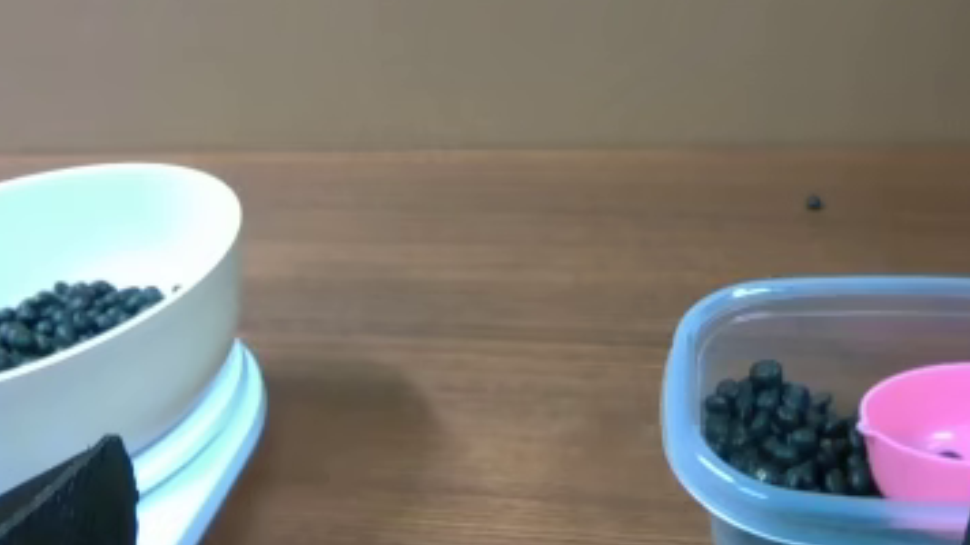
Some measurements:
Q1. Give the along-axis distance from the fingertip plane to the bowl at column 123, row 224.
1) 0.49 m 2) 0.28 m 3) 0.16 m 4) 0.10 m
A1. 2) 0.28 m

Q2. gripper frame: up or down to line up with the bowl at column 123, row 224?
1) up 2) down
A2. 2) down

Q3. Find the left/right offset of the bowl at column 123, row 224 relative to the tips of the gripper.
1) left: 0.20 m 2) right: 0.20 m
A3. 1) left: 0.20 m

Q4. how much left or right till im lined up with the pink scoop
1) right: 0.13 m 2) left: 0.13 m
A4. 1) right: 0.13 m

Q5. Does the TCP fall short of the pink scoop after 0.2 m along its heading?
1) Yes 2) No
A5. 2) No

